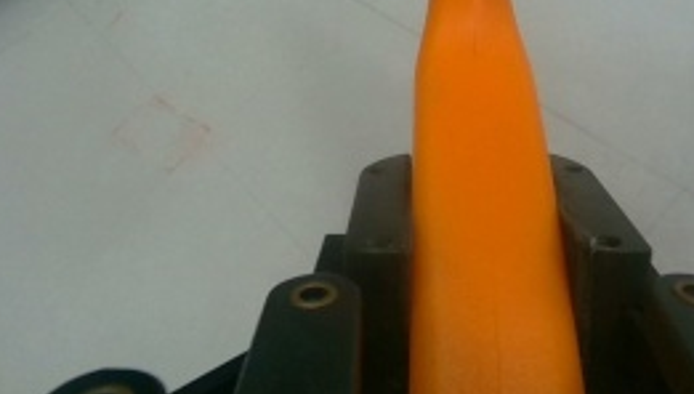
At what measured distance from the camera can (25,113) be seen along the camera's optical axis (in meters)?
0.283

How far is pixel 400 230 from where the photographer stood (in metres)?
0.083

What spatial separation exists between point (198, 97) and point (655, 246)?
186 mm

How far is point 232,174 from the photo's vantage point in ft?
0.726

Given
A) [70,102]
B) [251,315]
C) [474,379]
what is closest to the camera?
[474,379]

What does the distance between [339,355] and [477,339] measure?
22 millimetres

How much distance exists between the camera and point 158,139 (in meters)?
0.244

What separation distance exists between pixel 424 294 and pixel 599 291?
2.4 centimetres

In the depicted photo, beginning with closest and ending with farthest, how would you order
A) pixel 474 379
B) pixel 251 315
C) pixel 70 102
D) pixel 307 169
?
pixel 474 379, pixel 251 315, pixel 307 169, pixel 70 102

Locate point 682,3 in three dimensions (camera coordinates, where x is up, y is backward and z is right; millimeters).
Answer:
(71, -196, 123)

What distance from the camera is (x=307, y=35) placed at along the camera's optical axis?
0.827ft

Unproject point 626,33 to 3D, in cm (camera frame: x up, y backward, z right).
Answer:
(6.0, -19.7, 10.2)

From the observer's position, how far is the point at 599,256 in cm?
7.3

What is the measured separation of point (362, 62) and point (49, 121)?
0.480 ft

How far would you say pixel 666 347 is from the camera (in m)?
0.062

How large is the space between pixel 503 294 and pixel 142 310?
0.506 feet

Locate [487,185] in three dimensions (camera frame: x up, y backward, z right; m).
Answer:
(0.002, -0.087, 0.022)

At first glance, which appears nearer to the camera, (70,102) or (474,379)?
(474,379)

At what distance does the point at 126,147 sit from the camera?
248mm

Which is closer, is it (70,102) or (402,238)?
(402,238)

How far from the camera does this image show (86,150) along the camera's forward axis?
255 millimetres

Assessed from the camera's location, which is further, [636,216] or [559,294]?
[636,216]
